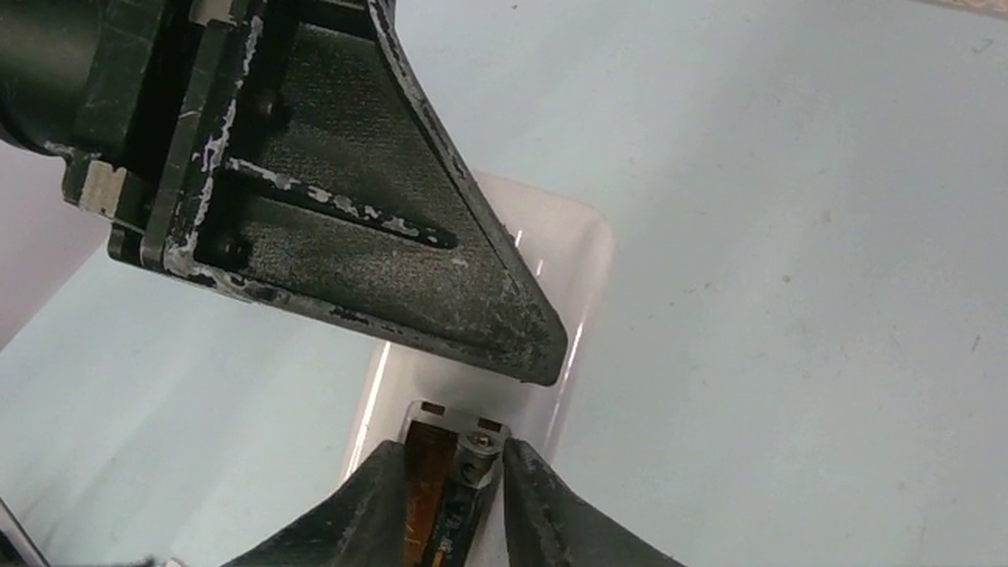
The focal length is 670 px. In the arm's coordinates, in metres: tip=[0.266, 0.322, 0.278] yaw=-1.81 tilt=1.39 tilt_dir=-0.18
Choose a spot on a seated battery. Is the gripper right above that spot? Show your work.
Seated battery: pixel (450, 539)
Spot straight below the gripper: (456, 458)
Offset right in the picture ≈ -0.004 m
Offset up in the picture ≈ -0.015 m
Picture right, in the arm's axes = (cos(yaw), sin(yaw)) = (cos(-1.81), sin(-1.81)) = (-0.237, -0.972)
Picture up, in the arm's axes = (-sin(yaw), cos(yaw)) = (0.972, -0.237)
Move = offset right * picture right + offset up * picture up = -0.004 * (-0.237, -0.972) + (-0.015) * (0.972, -0.237) = (-0.014, 0.007) m
New position = tip + move = (0.266, 0.322) + (-0.014, 0.007) = (0.252, 0.329) m
Length of the move = sqrt((-0.014)^2 + 0.007^2) = 0.016 m
Lined up (within 0.02 m)? 0.016 < 0.02, so yes
